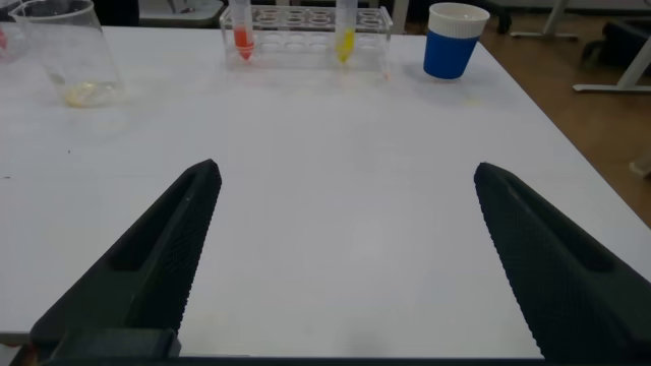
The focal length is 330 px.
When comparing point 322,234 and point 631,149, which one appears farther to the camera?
point 631,149

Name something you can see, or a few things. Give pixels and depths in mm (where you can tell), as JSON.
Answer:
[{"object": "yellow tube", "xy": [349, 34], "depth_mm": 482}, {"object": "beaker", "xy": [69, 58]}]

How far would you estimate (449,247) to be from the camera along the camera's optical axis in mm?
281

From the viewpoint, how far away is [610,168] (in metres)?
1.494

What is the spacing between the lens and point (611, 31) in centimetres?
221.2

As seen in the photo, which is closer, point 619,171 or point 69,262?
point 69,262

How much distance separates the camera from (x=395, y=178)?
1.114 ft

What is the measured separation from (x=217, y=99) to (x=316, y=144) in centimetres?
16.6

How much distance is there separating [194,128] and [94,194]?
0.424ft

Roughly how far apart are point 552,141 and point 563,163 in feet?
0.131

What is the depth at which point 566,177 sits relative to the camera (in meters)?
0.350

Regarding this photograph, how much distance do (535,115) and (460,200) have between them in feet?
0.712

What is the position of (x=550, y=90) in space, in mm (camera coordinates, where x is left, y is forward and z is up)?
(-1413, 2026, 594)

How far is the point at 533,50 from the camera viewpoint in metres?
2.499

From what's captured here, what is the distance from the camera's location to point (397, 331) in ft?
0.749

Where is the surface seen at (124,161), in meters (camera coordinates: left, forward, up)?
(0.209, 0.346, 0.027)

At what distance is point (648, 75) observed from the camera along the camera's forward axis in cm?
222.0

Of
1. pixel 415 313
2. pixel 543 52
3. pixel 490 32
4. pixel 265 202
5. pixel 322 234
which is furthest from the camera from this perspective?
pixel 490 32
